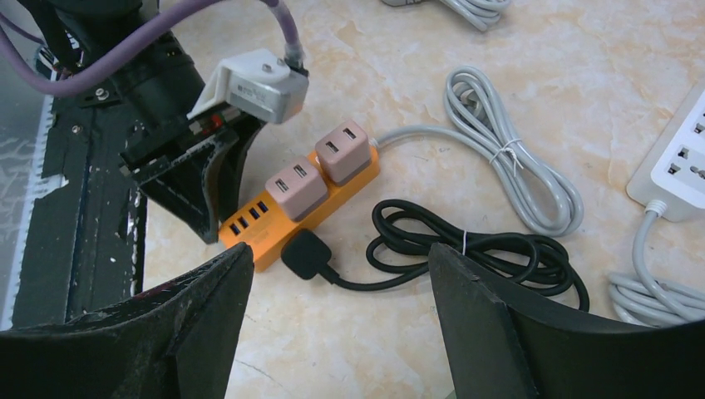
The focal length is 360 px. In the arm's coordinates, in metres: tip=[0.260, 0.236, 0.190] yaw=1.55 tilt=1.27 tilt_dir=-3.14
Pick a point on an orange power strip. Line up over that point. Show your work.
Orange power strip: pixel (260, 228)
Going straight down, the gripper lands at: (362, 305)
Error right in the picture ≈ -0.088 m
Error up in the picture ≈ 0.063 m
Picture right, in the arm's axes = (cos(yaw), sin(yaw)) = (cos(1.55), sin(1.55)) = (0.021, 1.000)
Picture up, in the arm's axes = (-sin(yaw), cos(yaw)) = (-1.000, 0.021)
Move = error right × picture right + error up × picture up = -0.088 × (0.021, 1.000) + 0.063 × (-1.000, 0.021) = (-0.065, -0.087) m
Target = tip + move = (0.260, 0.236) + (-0.065, -0.087) = (0.195, 0.149) m
Distance to move = √((-0.065)² + (-0.087)²) = 0.109 m
Lined up already (within 0.02 m)? 0.109 ≥ 0.02, so no
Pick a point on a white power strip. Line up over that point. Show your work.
White power strip: pixel (669, 176)
Going straight down, the gripper lands at: (362, 305)
Error right in the picture ≈ 0.256 m
Error up in the picture ≈ 0.094 m
Picture right, in the arm's axes = (cos(yaw), sin(yaw)) = (cos(1.55), sin(1.55)) = (0.021, 1.000)
Picture up, in the arm's axes = (-sin(yaw), cos(yaw)) = (-1.000, 0.021)
Move = error right × picture right + error up × picture up = 0.256 × (0.021, 1.000) + 0.094 × (-1.000, 0.021) = (-0.089, 0.258) m
Target = tip + move = (0.260, 0.236) + (-0.089, 0.258) = (0.171, 0.494) m
Distance to move = √((-0.089)² + 0.258²) = 0.273 m
Lined up already (within 0.02 m)? 0.273 ≥ 0.02, so no
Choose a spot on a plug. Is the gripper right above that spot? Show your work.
Plug: pixel (343, 153)
Going straight down, the gripper lands at: (362, 305)
Error right in the picture ≈ -0.011 m
Error up in the picture ≈ 0.110 m
Picture right, in the arm's axes = (cos(yaw), sin(yaw)) = (cos(1.55), sin(1.55)) = (0.021, 1.000)
Picture up, in the arm's axes = (-sin(yaw), cos(yaw)) = (-1.000, 0.021)
Move = error right × picture right + error up × picture up = -0.011 × (0.021, 1.000) + 0.110 × (-1.000, 0.021) = (-0.110, -0.009) m
Target = tip + move = (0.260, 0.236) + (-0.110, -0.009) = (0.150, 0.227) m
Distance to move = √((-0.110)² + (-0.009)²) = 0.110 m
Lined up (within 0.02 m)? 0.110 ≥ 0.02, so no
